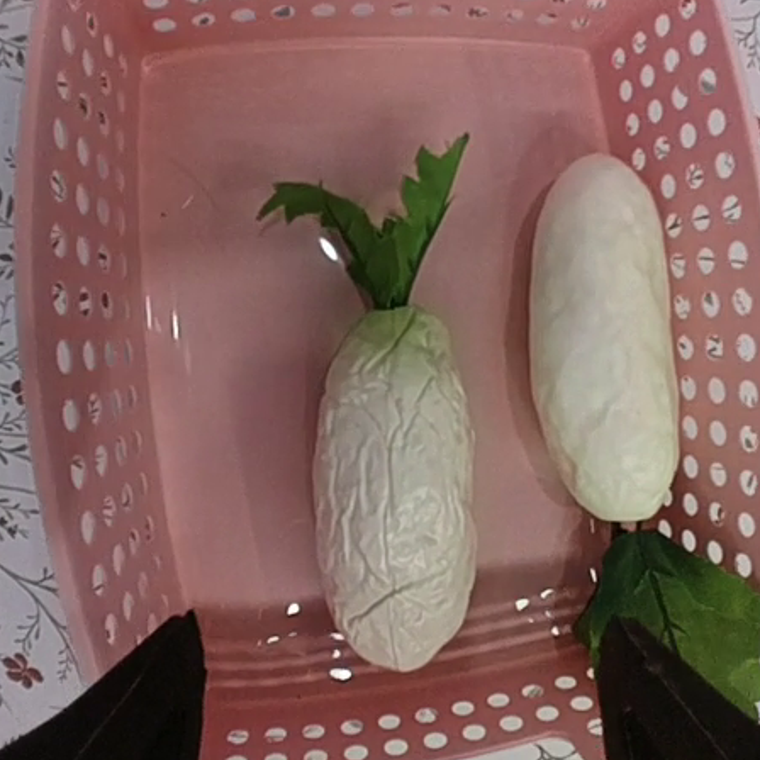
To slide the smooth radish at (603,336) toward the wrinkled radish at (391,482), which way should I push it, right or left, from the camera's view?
left
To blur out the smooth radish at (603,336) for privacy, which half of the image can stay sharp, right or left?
left
